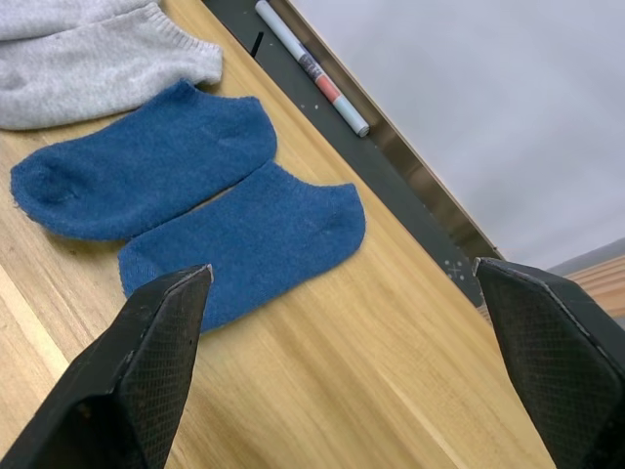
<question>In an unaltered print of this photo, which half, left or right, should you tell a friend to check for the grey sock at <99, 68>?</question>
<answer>Left</answer>
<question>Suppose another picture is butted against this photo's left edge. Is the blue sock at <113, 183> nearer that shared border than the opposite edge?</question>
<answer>Yes</answer>
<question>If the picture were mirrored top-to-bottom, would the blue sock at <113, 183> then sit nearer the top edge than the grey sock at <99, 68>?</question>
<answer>Yes</answer>
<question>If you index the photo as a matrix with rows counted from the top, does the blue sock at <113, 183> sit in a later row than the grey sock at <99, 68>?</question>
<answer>Yes</answer>
